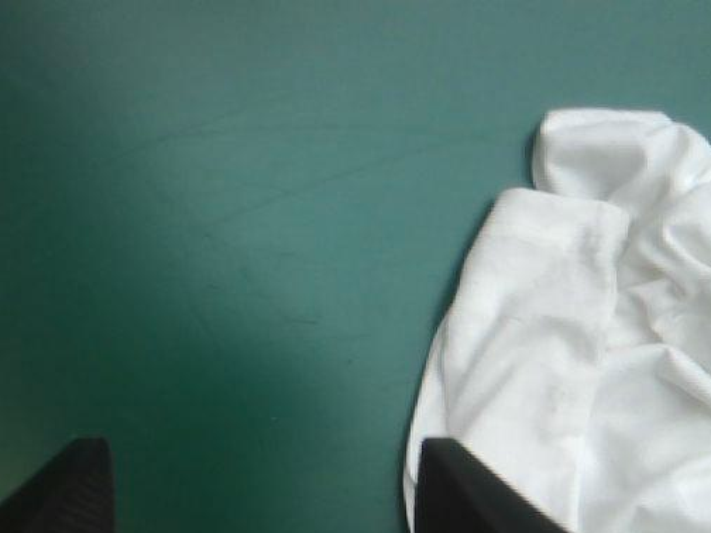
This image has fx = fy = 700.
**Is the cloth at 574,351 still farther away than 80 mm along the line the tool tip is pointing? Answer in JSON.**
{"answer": true}

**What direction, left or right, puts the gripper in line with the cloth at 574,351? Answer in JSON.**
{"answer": "right"}

